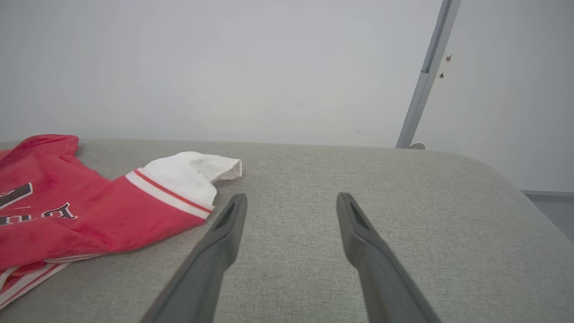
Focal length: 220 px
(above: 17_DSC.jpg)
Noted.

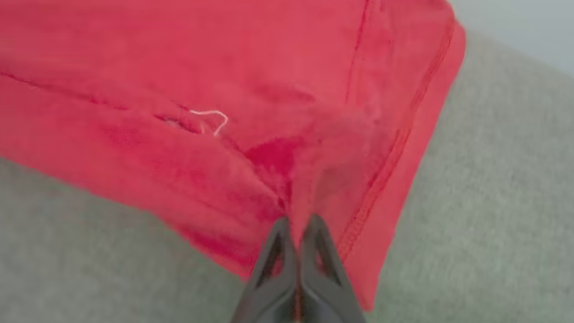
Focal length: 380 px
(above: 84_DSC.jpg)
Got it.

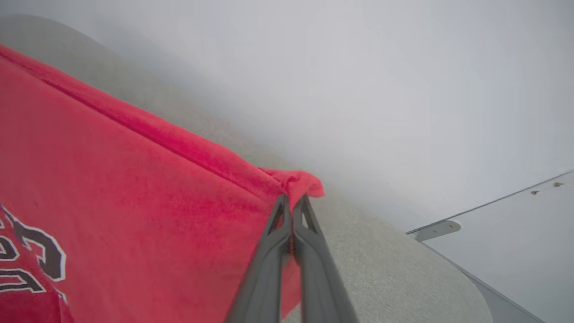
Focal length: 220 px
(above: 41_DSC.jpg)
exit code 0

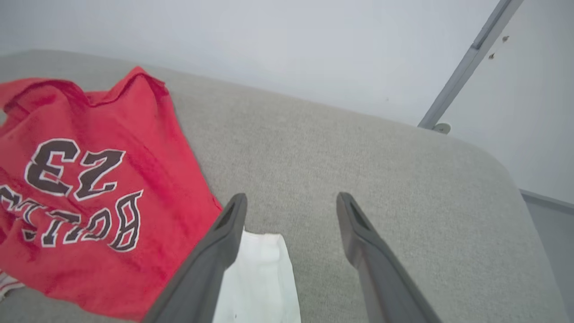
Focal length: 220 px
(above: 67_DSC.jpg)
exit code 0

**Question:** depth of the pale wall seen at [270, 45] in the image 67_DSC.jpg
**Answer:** 0.494 meters.

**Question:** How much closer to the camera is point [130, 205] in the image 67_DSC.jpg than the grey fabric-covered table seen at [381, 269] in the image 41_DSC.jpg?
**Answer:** 0.110 meters.

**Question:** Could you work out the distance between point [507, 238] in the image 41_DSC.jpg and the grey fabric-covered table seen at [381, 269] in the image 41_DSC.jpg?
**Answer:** 0.429 meters.

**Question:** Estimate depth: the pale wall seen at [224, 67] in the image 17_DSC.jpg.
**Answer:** 0.477 meters.

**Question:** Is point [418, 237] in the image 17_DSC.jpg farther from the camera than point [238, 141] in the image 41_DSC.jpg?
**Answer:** No.

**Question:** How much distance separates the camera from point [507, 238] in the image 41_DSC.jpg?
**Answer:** 0.515 meters.

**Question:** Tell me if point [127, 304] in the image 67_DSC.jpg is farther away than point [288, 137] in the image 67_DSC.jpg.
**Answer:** No.

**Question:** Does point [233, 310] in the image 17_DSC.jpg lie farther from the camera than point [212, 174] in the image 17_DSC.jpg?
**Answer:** No.

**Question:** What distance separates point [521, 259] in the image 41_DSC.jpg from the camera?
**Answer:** 0.548 meters.

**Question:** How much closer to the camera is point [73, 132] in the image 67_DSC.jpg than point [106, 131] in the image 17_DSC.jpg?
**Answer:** 0.311 meters.

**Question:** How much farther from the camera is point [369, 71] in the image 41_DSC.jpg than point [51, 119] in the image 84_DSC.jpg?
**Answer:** 0.179 meters.

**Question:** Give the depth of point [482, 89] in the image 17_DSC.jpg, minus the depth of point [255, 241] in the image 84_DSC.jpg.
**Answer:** 0.410 meters.

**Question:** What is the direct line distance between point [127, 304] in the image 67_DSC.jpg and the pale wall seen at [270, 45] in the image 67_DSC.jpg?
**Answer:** 0.504 meters.

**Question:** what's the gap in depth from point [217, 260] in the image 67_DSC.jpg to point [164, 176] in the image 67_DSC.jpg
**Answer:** 0.177 meters.

